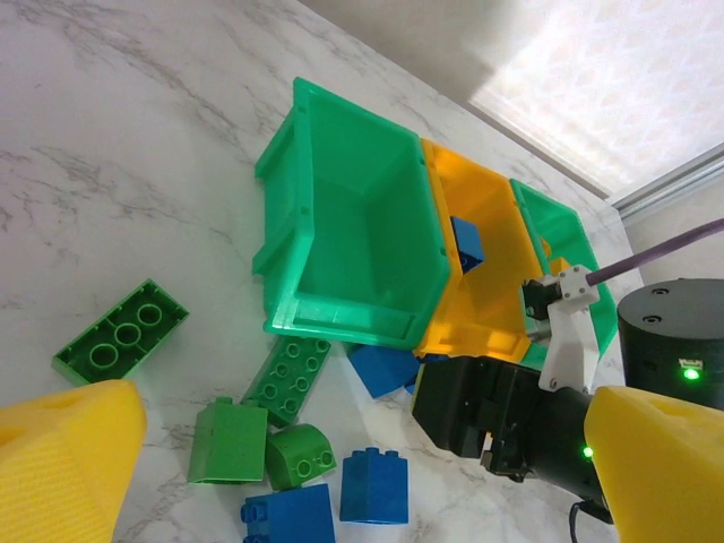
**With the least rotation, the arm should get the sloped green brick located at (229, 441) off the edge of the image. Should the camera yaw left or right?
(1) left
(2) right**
(2)

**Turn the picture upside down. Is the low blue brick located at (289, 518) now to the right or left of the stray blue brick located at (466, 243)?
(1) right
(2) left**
(1)

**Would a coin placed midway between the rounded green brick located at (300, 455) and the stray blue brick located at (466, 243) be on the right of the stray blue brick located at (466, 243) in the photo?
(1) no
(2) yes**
(1)

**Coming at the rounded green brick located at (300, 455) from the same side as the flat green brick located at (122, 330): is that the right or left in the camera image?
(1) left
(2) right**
(1)

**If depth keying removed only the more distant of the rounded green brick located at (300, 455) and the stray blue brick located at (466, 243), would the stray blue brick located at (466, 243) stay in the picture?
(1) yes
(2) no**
(2)

